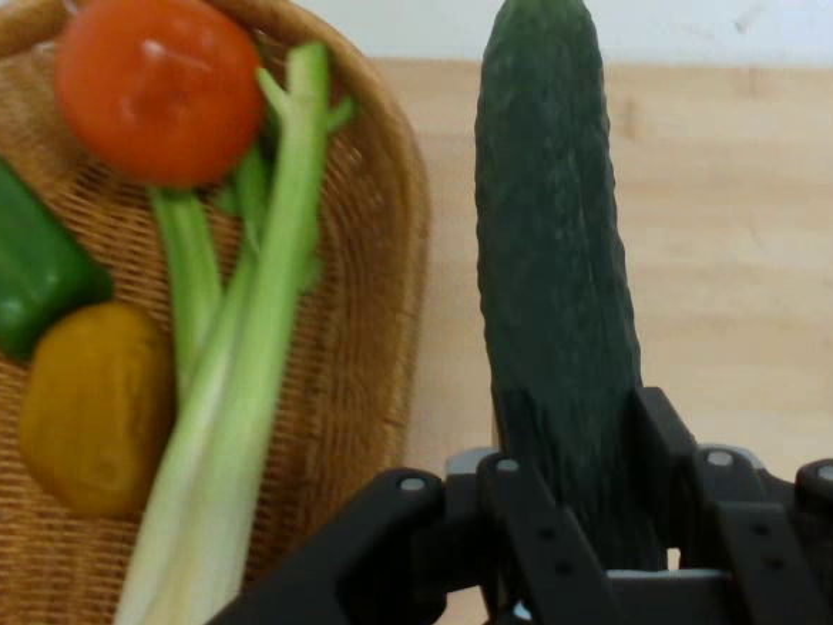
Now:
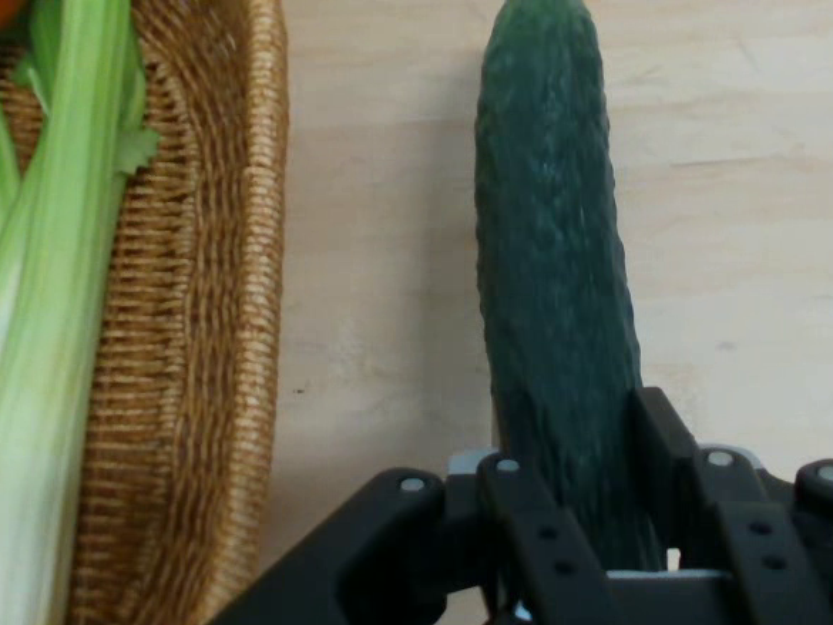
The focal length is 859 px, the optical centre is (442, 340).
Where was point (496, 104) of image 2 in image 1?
moved
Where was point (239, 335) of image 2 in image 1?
[386, 428]
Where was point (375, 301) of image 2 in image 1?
[463, 396]
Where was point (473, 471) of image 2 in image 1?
on the gripper
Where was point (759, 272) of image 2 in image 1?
[748, 406]
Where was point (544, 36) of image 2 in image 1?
moved
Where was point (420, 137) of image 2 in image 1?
hidden
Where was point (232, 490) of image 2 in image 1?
hidden
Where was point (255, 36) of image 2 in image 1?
[411, 222]
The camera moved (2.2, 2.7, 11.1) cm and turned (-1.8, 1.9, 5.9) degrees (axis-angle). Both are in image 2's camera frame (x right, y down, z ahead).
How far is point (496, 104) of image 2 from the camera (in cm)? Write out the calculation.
Match in image 1: it moved, so can't triangulate
Depth ≈ 21.3 cm
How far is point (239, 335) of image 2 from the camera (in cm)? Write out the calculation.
Match in image 1: (386, 428)
Lens distortion: small
Without the rotation = (386, 428) rotated by (1.8, -1.9, -5.9) degrees = (366, 408)
Shift in x = 366 − 239 = 127 px
Pixels from centre = 366 − 442 = -76 px
Depth = (focal length × move right − pixels from centre × move ahead) ÷ shift = (859 × 2.2 − (-76) × 11.1) ÷ 127 = (1889.8 − (-843.6)) ÷ 127 = 2733.4 ÷ 127 = 21.5 cm
